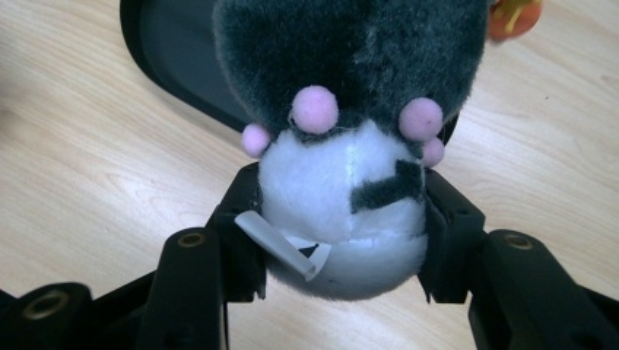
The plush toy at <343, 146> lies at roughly 7.2 cm from the camera.
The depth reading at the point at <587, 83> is 28.3 cm.
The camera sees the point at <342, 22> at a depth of 6.6 cm.
